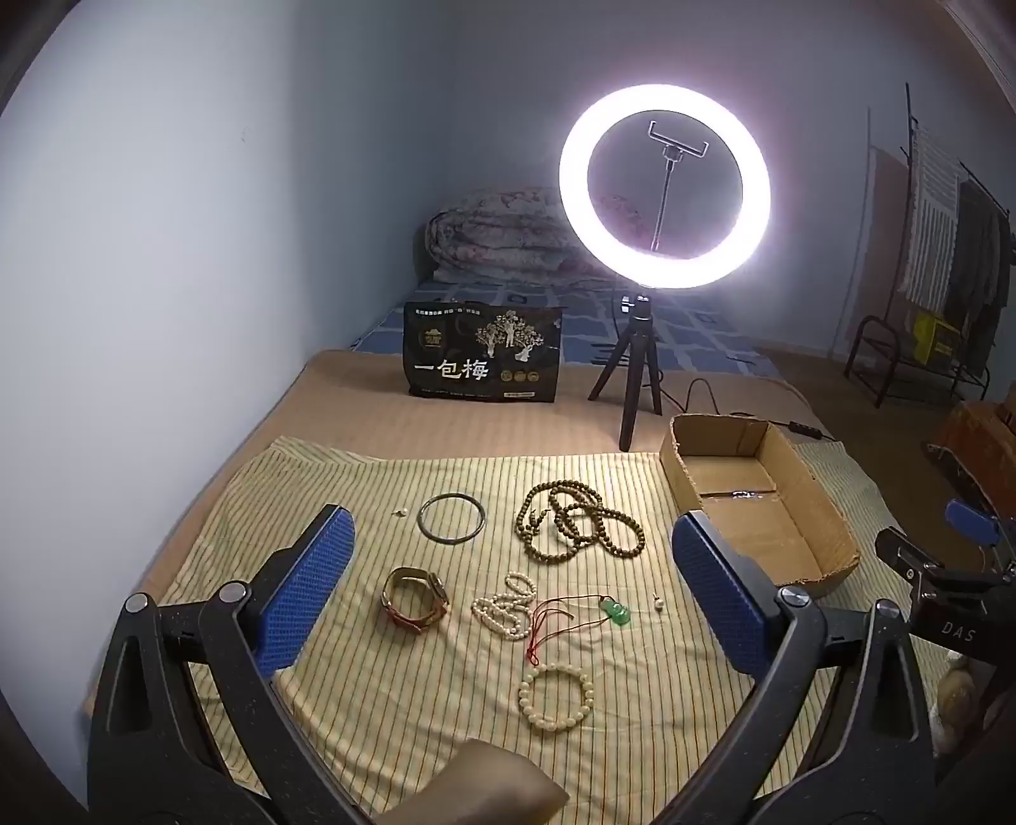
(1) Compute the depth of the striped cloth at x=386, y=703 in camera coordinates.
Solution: I'd say 0.223 m.
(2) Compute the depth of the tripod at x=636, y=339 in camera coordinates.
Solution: I'd say 0.496 m.
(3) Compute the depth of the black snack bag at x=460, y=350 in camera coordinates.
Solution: I'd say 0.575 m.
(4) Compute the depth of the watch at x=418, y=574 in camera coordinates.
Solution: I'd say 0.320 m.
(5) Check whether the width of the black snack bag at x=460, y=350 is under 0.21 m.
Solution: yep
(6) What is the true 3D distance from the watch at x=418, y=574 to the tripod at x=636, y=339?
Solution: Best guess: 0.387 m.
